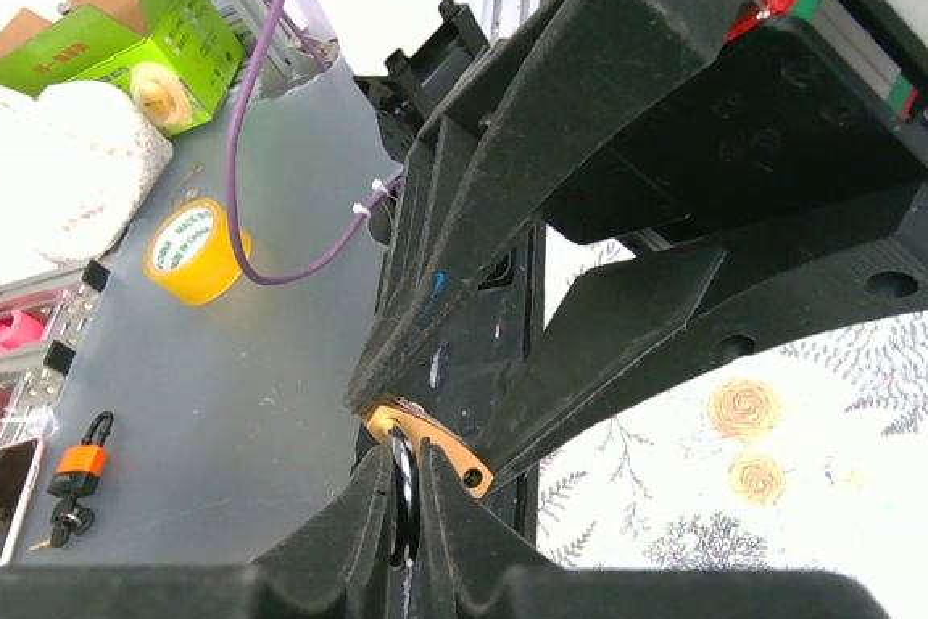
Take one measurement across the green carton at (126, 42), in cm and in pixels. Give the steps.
Real size ≈ 27.7 cm
Endpoints: (20, 12), (234, 73)
Size in pixels = √((234 - 20)² + (73 - 12)²) = 223 px
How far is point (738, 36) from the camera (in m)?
0.102
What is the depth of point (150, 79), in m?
0.741
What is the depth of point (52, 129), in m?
0.682
